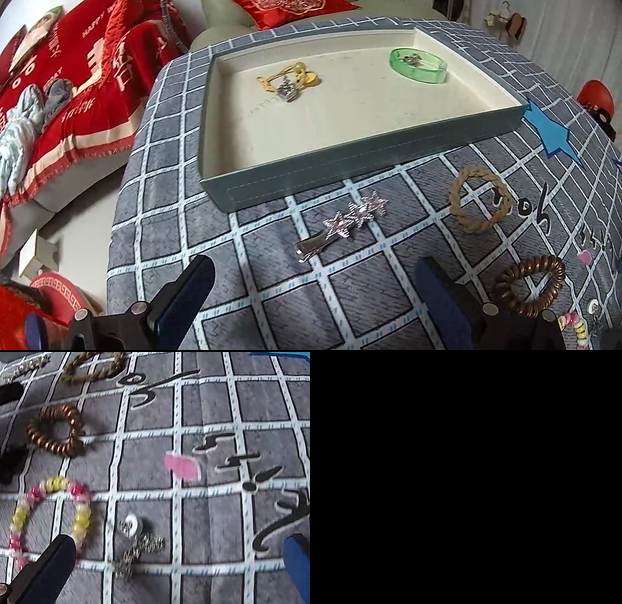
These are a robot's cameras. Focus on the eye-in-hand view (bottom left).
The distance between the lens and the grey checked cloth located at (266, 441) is 5.4 inches.
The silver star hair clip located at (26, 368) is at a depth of 9.3 inches.
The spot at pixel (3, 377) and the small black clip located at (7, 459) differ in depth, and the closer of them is the small black clip located at (7, 459).
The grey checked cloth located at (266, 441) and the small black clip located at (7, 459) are 7.5 inches apart.
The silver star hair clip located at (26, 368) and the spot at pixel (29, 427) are 4.8 inches apart.
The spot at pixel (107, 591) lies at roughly 4.9 inches from the camera.
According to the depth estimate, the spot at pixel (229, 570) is 4.5 inches from the camera.
